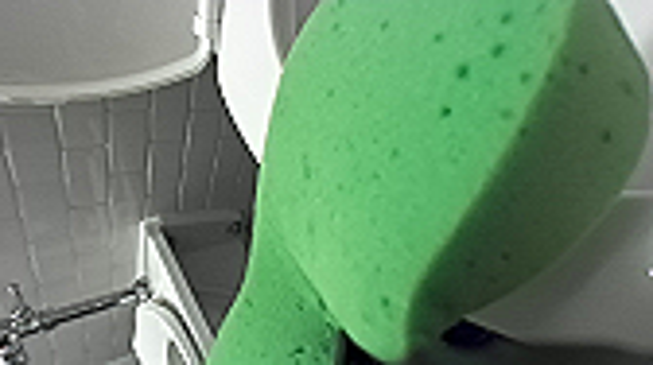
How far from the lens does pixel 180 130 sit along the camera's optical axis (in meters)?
0.76

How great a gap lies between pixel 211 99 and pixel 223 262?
48.8 cm

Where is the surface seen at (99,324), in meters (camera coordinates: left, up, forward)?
(0.630, -0.401, 0.974)

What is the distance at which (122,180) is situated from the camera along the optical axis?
75.2cm

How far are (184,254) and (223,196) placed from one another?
0.20 metres

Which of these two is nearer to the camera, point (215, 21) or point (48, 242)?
point (215, 21)

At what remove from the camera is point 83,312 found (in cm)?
79.9

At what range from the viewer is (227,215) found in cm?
98.6

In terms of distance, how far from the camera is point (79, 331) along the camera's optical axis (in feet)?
3.13

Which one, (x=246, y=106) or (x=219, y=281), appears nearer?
(x=246, y=106)

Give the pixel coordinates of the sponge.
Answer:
(437, 165)

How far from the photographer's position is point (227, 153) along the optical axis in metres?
0.88

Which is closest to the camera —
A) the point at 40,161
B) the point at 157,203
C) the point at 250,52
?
the point at 250,52

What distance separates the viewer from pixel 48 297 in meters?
0.82

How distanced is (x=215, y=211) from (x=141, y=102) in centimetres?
38.5

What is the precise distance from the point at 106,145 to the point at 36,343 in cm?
63.7

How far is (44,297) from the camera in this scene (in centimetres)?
80.9

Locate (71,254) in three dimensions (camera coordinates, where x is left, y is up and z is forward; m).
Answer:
(0.573, -0.161, 0.788)
